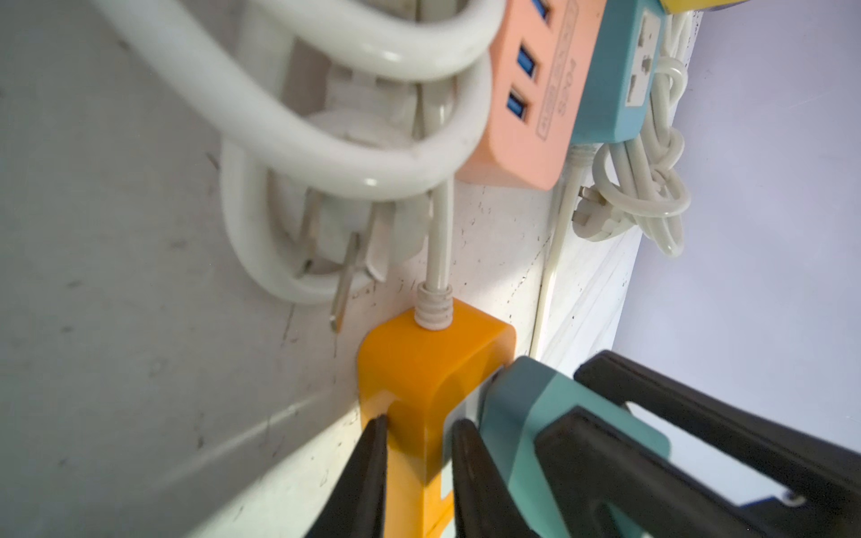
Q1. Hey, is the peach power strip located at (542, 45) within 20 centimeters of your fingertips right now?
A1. Yes.

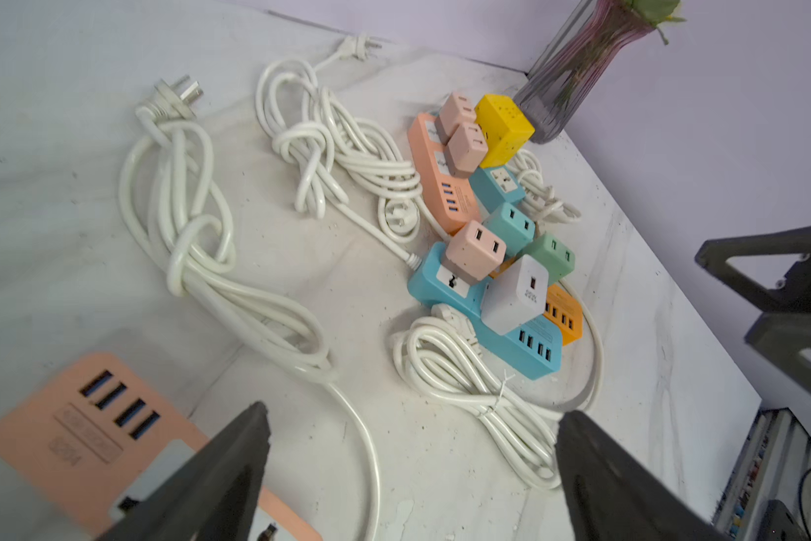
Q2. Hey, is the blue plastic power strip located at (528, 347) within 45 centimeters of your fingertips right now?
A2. Yes.

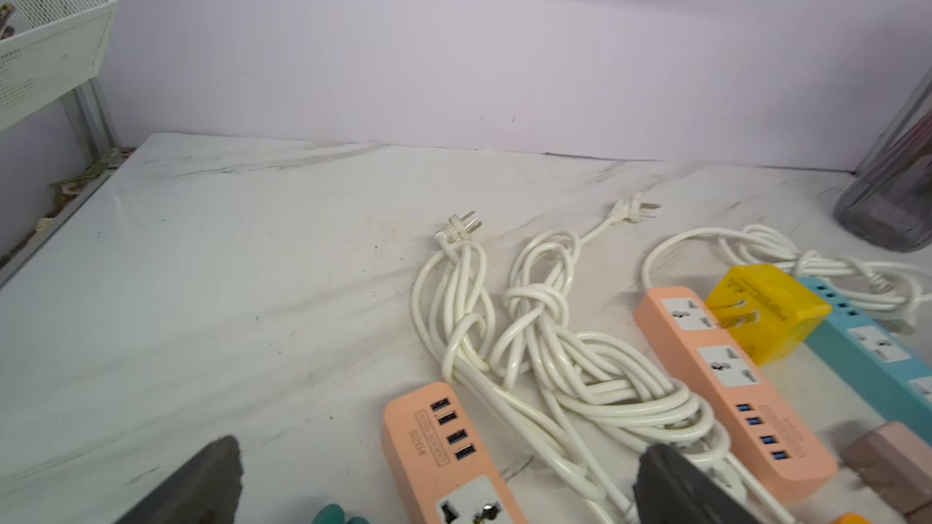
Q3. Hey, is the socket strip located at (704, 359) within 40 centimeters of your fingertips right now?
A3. Yes.

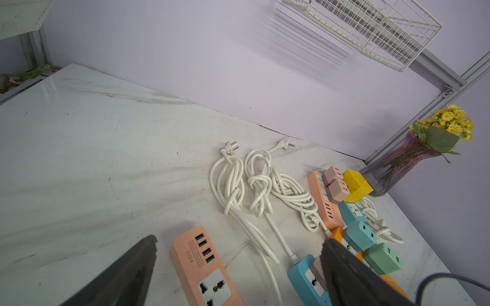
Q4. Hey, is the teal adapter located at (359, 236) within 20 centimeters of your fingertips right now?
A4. No.

